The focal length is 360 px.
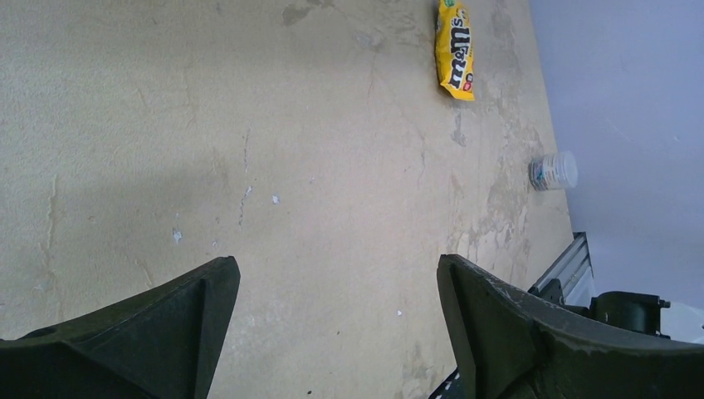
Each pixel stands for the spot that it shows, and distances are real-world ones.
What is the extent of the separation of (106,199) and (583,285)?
2.567 ft

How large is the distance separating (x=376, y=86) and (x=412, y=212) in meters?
0.130

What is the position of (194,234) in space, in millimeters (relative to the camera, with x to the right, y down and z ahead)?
(-100, 20, 219)

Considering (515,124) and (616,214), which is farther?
(616,214)

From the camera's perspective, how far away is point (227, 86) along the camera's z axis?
0.242 meters

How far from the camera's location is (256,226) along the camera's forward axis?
24.7 centimetres

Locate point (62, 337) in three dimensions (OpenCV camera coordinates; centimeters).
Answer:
(-5.6, 2.6, 6.7)

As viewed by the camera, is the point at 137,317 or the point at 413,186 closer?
the point at 137,317

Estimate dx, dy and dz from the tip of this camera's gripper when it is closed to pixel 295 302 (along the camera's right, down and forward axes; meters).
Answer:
(-0.037, 0.049, 0.114)

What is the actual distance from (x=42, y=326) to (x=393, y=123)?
0.298 metres

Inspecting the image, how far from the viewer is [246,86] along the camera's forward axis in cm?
25.1

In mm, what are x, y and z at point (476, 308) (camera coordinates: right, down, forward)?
(37, 33, 110)

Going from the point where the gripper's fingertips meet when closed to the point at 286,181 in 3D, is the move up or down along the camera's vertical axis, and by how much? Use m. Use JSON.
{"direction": "up", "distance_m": 0.041}

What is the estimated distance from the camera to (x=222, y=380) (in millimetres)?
221

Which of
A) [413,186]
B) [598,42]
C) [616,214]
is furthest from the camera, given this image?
[616,214]

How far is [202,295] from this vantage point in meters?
0.115

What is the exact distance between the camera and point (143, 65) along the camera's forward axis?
0.207 meters

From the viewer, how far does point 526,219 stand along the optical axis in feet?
1.829

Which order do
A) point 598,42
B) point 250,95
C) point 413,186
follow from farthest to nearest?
point 598,42 → point 413,186 → point 250,95

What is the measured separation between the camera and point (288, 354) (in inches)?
10.01

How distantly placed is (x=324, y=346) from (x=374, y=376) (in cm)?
6.5

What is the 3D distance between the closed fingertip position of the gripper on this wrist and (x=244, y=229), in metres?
0.115

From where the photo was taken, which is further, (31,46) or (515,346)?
(31,46)

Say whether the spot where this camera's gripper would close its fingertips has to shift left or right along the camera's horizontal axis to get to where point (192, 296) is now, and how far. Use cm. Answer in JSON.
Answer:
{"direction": "left", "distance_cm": 4.2}

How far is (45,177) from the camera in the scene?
17.3 centimetres

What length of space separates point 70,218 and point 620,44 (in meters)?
0.779

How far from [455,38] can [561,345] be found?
1.368 ft
